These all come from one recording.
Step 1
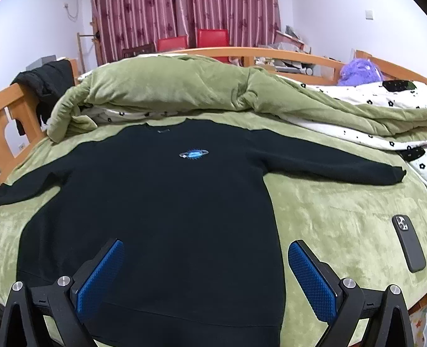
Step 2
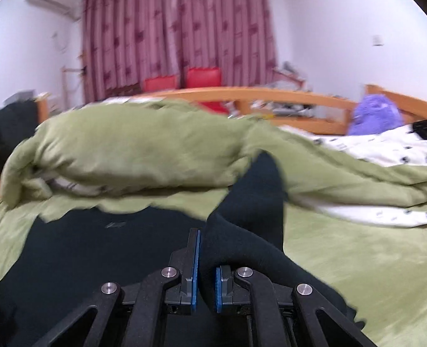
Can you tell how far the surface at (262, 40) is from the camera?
Approximately 1.845 m
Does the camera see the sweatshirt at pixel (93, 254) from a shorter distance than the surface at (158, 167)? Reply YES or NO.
YES
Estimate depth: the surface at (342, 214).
Approximately 0.377 m
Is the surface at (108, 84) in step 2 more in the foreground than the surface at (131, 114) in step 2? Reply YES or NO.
NO
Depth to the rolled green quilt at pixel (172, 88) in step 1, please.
Approximately 0.658 m
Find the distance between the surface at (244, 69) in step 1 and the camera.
Approximately 0.725 m
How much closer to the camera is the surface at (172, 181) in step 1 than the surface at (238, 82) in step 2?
1.642 m
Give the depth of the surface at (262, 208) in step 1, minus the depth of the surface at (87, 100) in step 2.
-1.584 m
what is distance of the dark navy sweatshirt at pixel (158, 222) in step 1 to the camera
Approximately 0.322 m
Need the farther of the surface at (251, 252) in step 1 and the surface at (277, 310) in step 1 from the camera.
The surface at (251, 252) in step 1
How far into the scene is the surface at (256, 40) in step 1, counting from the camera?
Approximately 1.985 m
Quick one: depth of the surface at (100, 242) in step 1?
Approximately 0.280 m
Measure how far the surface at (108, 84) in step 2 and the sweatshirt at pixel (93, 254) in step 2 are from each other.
Approximately 2.212 m
